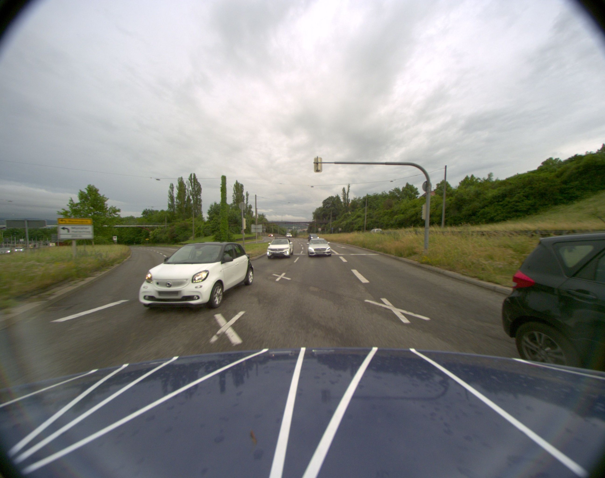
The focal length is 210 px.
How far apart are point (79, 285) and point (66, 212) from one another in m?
38.7

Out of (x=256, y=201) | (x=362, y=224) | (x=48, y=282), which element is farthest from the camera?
(x=362, y=224)

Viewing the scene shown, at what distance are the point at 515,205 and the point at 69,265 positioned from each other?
40144mm

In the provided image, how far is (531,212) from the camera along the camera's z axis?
83.6 feet

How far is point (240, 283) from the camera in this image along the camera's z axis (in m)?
6.38

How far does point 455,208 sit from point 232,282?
40368 mm

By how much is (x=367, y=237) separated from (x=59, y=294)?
22379 mm

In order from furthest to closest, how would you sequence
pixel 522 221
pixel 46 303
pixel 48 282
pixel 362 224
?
1. pixel 362 224
2. pixel 522 221
3. pixel 48 282
4. pixel 46 303

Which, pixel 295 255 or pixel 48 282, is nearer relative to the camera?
pixel 48 282

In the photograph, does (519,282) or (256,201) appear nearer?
(519,282)

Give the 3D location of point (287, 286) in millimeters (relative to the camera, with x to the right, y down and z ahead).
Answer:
(-560, 1590, 7490)

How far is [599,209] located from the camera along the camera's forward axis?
1911 cm

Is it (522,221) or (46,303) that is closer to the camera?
(46,303)

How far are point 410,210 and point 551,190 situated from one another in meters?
24.1

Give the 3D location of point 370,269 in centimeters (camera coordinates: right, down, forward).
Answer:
(338, 143, 1074)

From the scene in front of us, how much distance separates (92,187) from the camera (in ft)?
111

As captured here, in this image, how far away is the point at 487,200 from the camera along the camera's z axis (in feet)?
98.9

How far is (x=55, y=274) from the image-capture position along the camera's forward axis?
21.2 ft

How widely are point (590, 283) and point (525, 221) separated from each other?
31252 mm

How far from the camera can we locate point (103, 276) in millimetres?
10244

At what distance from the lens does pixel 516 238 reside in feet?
29.6

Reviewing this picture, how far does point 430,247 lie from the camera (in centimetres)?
1277

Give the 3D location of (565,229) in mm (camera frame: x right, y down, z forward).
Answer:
(20803, -968, 16870)
